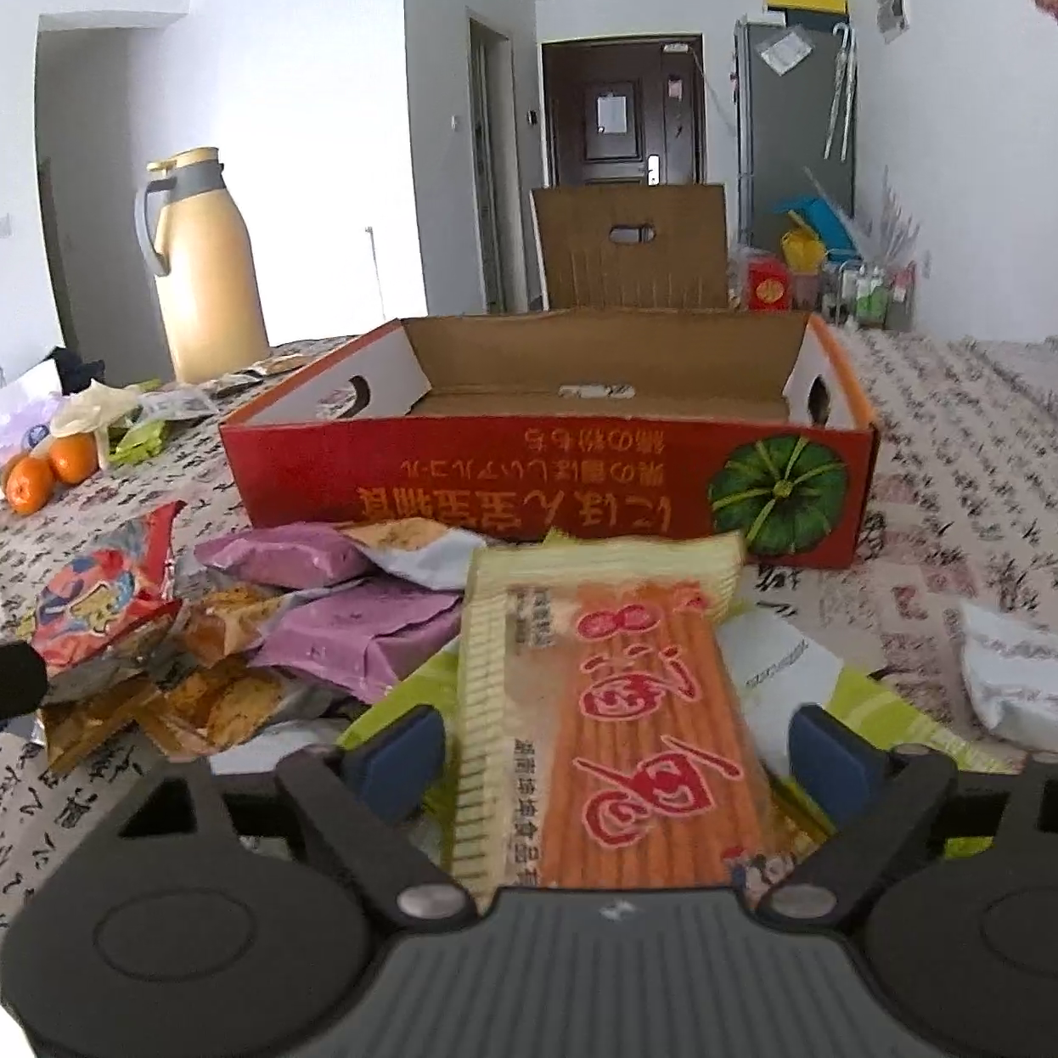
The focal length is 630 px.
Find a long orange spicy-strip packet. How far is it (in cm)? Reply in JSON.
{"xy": [610, 768], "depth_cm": 13.9}
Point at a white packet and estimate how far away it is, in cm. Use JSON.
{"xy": [1040, 691], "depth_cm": 18.3}
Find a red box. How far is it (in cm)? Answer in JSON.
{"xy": [587, 423], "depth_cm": 25.2}
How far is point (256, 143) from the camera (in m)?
2.160
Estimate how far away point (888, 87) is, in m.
1.703
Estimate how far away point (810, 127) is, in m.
2.339
